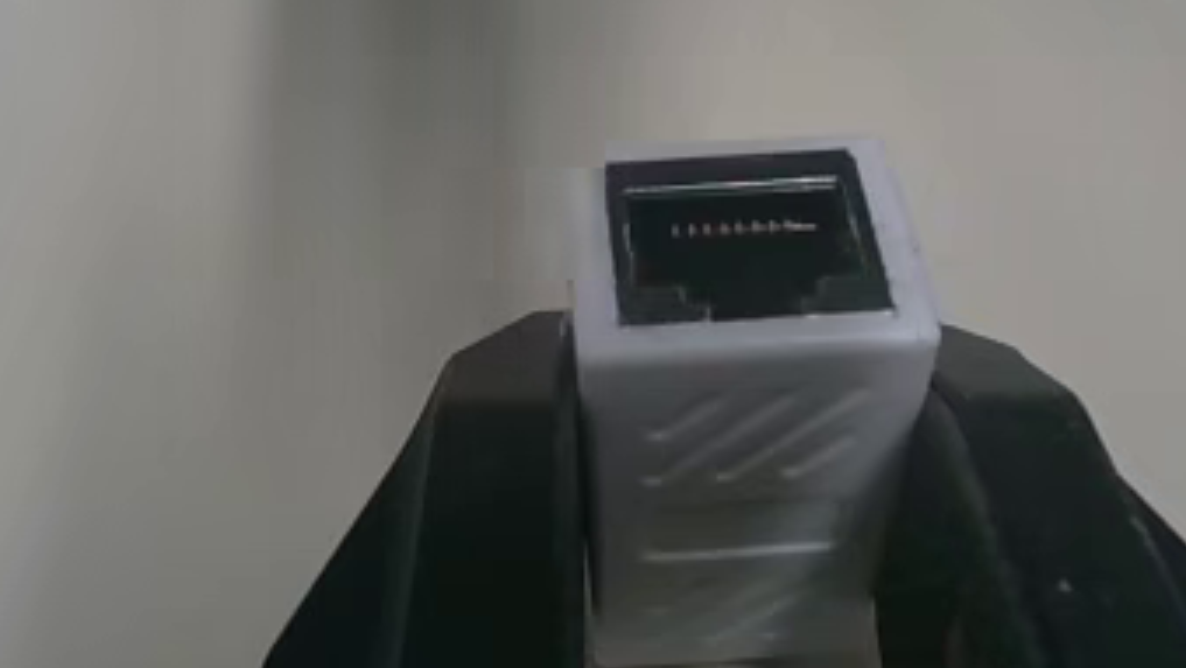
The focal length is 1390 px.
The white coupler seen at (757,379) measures 2 centimetres across.
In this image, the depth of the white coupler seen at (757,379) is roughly 8 centimetres.
